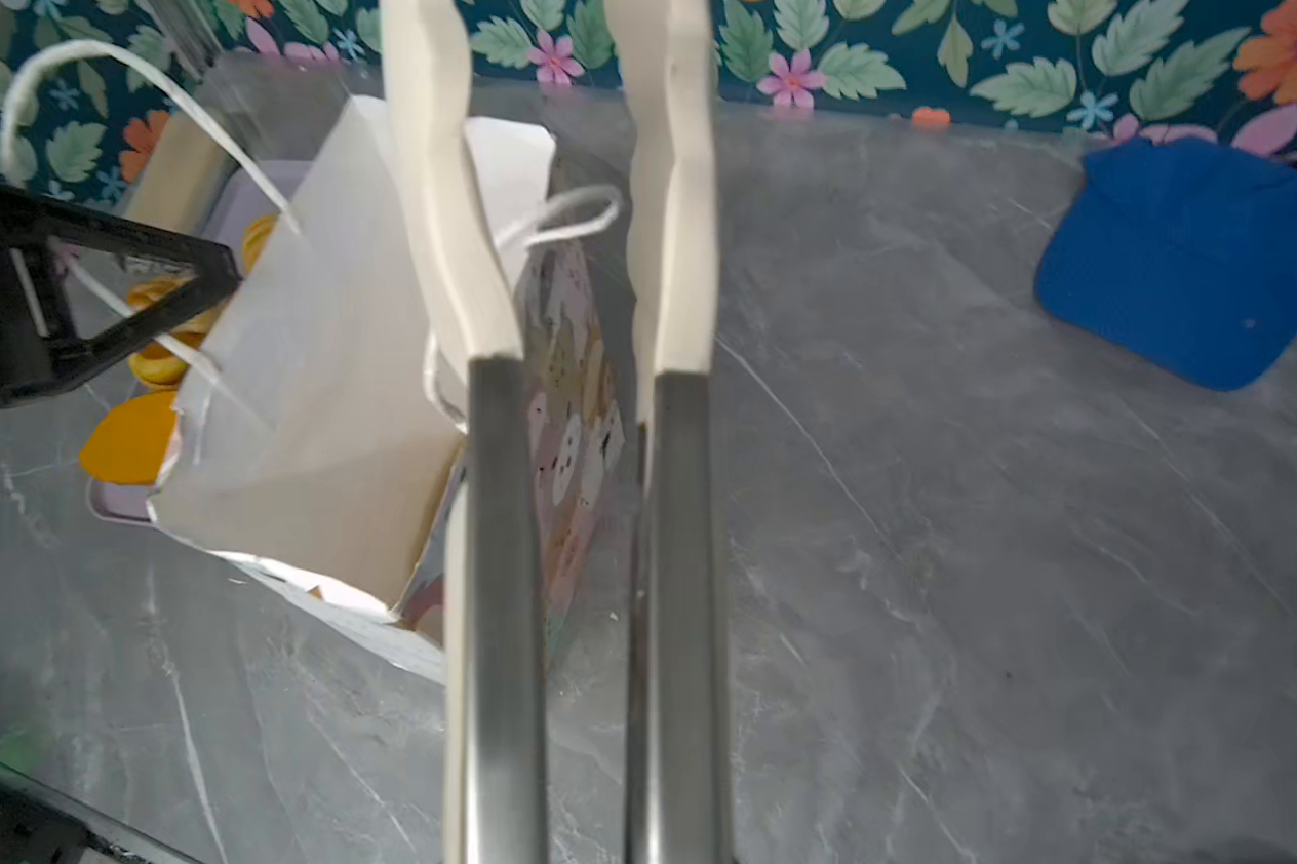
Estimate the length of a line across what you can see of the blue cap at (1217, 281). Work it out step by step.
True span ≈ 16.1 cm
Endpoints: (1177, 374), (1271, 159)
Apparent span = √((1271 − 1177)² + (374 − 159)²) = 235 px
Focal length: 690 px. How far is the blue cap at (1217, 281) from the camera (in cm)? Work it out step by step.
Distance = focal length × true span / apparent span = 690 × 16.1 / 235 = 47.3 cm
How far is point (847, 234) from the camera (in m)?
0.588
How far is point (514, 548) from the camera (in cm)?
7.6
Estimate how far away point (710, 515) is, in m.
0.074
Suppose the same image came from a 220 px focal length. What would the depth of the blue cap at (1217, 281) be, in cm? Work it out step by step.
Distance = focal length × true span / apparent span = 220 × 16.1 / 235 = 15.1 cm
